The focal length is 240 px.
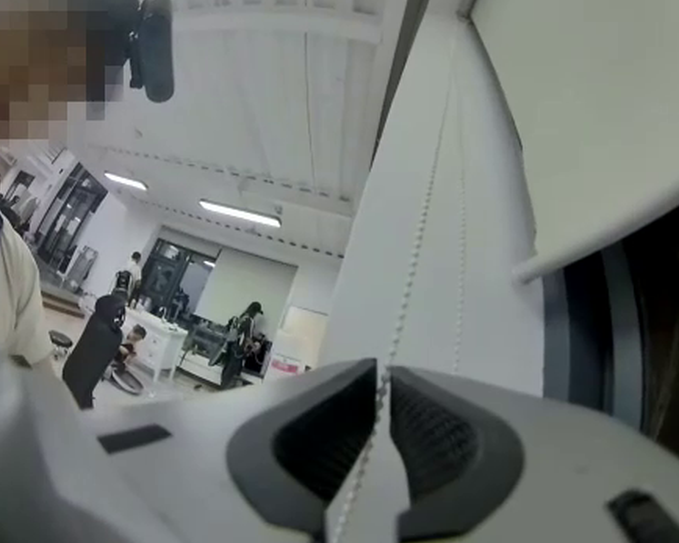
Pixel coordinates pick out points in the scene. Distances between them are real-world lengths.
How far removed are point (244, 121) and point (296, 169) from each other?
67.8 centimetres

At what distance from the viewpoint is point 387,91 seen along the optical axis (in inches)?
41.51

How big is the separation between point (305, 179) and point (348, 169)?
0.538 meters

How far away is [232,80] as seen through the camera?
143.4 centimetres

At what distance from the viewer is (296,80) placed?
52.36 inches

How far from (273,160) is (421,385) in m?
2.536

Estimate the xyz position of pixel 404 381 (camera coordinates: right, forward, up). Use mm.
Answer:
(25, 90, -45)

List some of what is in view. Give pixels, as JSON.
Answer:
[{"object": "bead chain", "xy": [415, 255]}]

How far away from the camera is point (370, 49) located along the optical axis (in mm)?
993

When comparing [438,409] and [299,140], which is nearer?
[438,409]

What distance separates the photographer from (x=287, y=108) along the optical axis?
158.5cm

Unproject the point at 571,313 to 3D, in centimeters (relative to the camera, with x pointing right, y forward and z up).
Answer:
(23.0, 17.0, -5.1)

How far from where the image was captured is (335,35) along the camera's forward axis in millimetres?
871

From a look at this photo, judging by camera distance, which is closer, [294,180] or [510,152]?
[510,152]

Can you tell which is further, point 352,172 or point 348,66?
point 352,172

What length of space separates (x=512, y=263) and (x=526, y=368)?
0.115 meters

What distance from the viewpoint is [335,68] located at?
1.168m

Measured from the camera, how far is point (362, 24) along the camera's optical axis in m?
0.779
